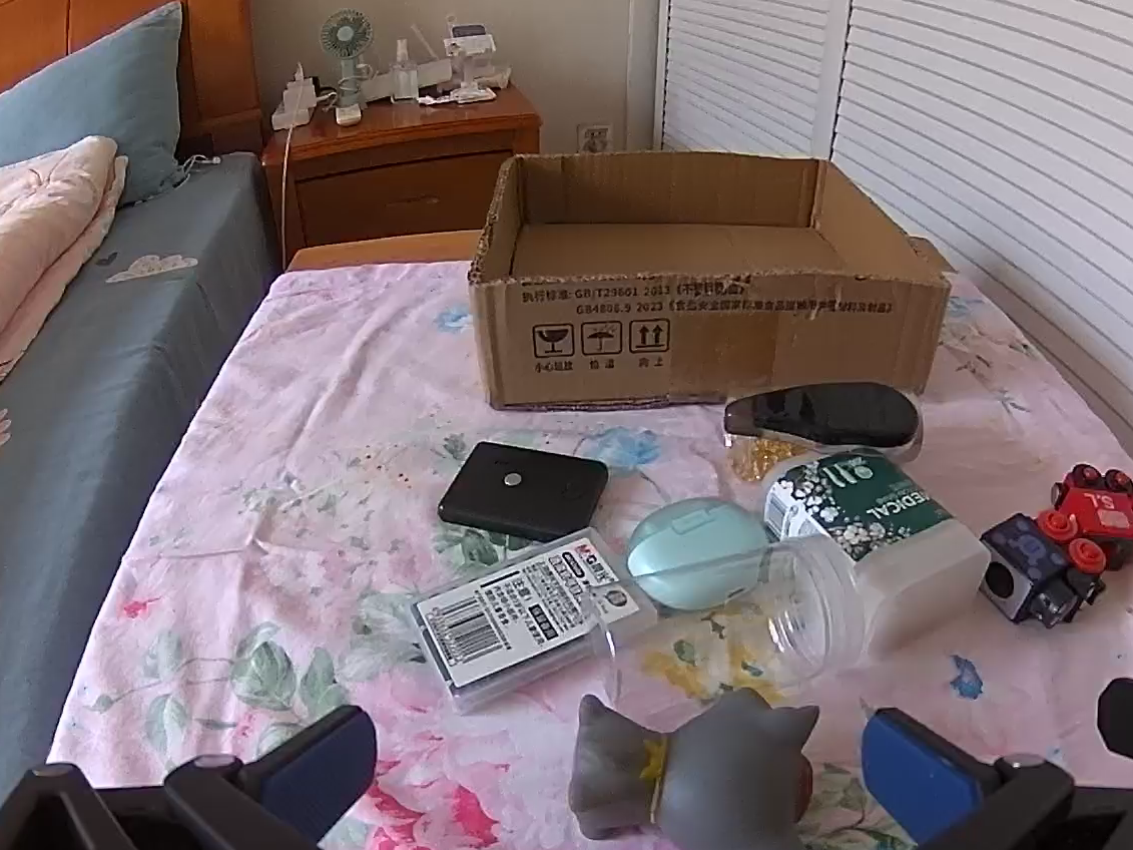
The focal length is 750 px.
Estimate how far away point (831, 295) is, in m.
0.35
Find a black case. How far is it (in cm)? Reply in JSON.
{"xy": [525, 491], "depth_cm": 33.6}
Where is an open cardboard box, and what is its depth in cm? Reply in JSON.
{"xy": [710, 336], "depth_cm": 36.9}
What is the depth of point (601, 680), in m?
0.28
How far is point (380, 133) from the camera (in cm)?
104.1
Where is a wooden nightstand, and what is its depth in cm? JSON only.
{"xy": [410, 155], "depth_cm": 108.3}
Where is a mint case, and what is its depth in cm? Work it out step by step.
Location: (695, 556)
Edge pixels: (636, 584), (759, 522)
Apparent size = sqrt((759 - 636)^2 + (584 - 522)^2) = 138 px
Real size: about 5.8 cm
Depth = focal length * real size / apparent size = 750 * 5.8 / 138 = 31.5 cm
